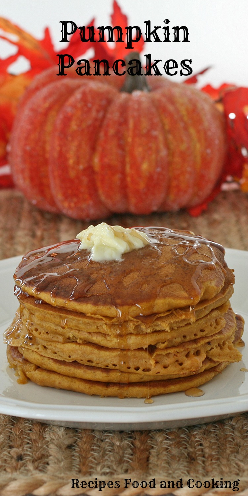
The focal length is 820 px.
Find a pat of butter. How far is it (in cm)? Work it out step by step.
Position in the image: (110, 241)
Endpoints: (81, 242), (149, 240)
Size in pixels = sqrt((149 - 81)^2 + (242 - 240)^2) = 68 px
Actual size: about 3.7 cm
Depth = focal length * actual size / size in pixels = 820 * 3.7 / 68 = 44.6 cm
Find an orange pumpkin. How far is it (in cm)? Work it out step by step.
Position in the image: (115, 146)
Endpoints: (11, 142), (224, 149)
Size in pixels = sqrt((224 - 11)^2 + (149 - 142)^2) = 213 px
Actual size: about 16.7 cm
Depth = focal length * actual size / size in pixels = 820 * 16.7 / 213 = 64.3 cm
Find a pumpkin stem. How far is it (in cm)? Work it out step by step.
Position in the image: (134, 78)
Endpoints: (132, 52), (136, 89)
Size in pixels = sqrt((136 - 132)^2 + (89 - 52)^2) = 37 px
Actual size: about 3.0 cm
Depth = focal length * actual size / size in pixels = 820 * 3.0 / 37 = 66.5 cm
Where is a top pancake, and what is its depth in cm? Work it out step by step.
Position in the image: (126, 277)
Endpoints: (16, 282), (224, 270)
Size in pixels = sqrt((224 - 16)^2 + (282 - 270)^2) = 208 px
Actual size: about 10.7 cm
Depth = focal length * actual size / size in pixels = 820 * 10.7 / 208 = 42.2 cm
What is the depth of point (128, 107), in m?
0.639
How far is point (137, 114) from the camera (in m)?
0.633
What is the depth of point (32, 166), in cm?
66.3
